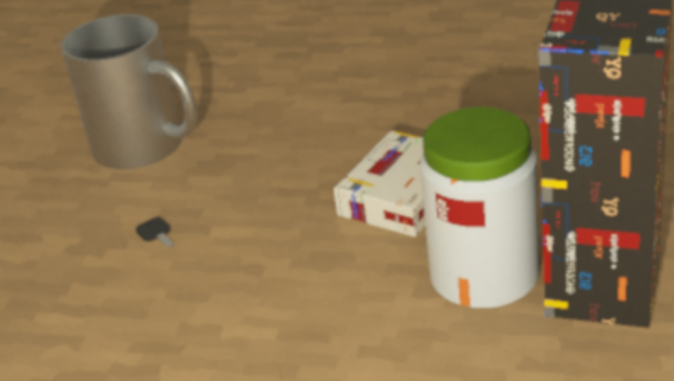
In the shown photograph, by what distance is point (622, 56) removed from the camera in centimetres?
65.3

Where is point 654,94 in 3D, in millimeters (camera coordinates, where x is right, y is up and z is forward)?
(180, 54, 661)

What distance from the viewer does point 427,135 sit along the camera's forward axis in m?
0.760

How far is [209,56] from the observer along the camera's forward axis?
1140mm

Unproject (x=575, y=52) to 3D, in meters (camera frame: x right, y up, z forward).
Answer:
(0.135, 0.078, 0.661)

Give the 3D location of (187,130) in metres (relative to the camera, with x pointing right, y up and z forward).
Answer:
(-0.122, 0.050, 0.971)

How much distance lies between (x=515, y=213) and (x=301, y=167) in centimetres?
25.9

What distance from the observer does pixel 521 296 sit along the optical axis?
2.605ft

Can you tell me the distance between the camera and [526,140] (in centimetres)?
74.3

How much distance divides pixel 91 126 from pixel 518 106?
358 millimetres

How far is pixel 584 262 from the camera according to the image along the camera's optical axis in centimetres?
74.7

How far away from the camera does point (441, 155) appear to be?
0.740 m

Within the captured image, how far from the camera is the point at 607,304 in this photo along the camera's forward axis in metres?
0.761

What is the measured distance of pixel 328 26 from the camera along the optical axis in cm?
116.3

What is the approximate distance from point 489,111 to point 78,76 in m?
0.357
